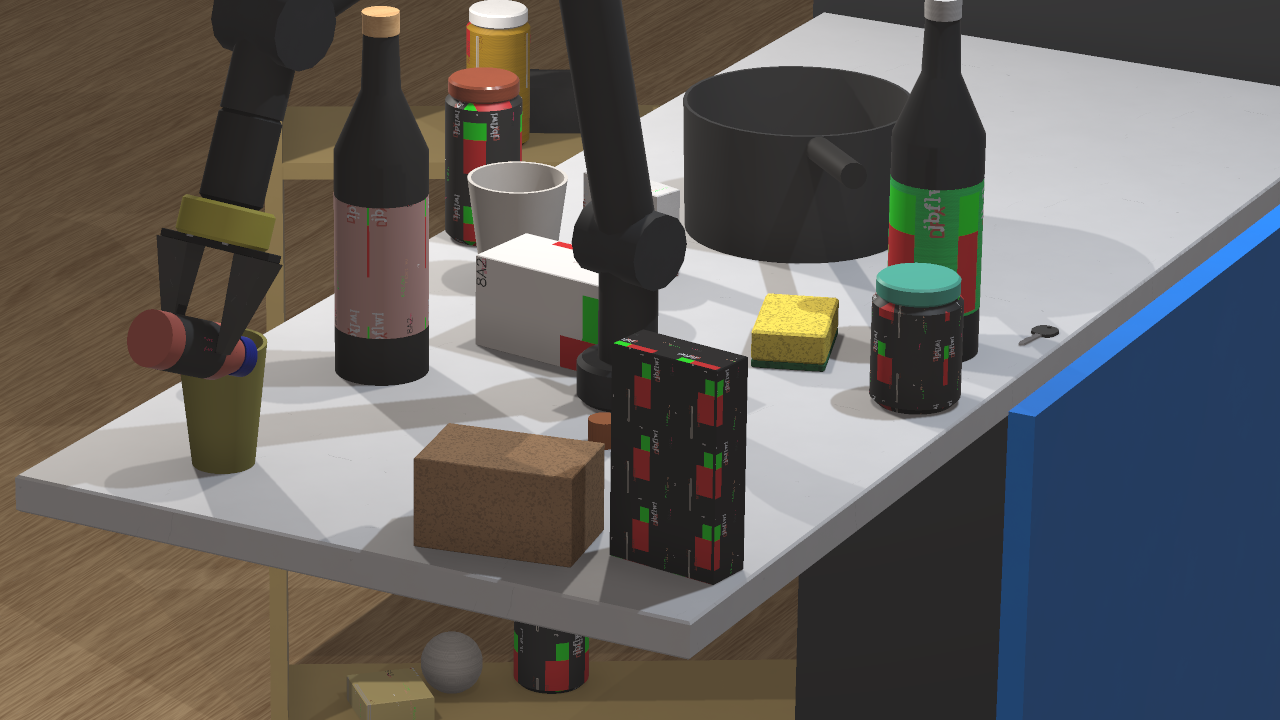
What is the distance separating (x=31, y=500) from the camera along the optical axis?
13.633 feet

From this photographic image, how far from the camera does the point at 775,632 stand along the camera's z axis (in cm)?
605.1

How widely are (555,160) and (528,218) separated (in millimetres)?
1017

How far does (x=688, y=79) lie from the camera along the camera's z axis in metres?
7.964

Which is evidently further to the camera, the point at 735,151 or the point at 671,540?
the point at 735,151

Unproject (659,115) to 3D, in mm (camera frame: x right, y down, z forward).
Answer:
(18, -226, 5016)

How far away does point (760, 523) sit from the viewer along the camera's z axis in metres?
4.084

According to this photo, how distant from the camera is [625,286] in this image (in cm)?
427.2

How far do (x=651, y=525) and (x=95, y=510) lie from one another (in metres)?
0.445

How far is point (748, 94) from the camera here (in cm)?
477.5

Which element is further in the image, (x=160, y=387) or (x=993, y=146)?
(x=160, y=387)

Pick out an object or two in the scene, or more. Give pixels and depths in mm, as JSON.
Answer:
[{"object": "jar", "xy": [477, 137], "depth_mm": 4626}, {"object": "bottle", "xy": [186, 346], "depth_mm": 3909}]

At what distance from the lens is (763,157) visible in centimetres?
460.5

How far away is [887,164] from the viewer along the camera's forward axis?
4638 millimetres

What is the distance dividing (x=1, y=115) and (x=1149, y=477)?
4.062 m

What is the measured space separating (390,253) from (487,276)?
12.6cm

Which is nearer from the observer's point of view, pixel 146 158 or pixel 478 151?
pixel 478 151

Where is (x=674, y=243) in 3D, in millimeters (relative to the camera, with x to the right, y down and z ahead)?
(27, -92, 4273)
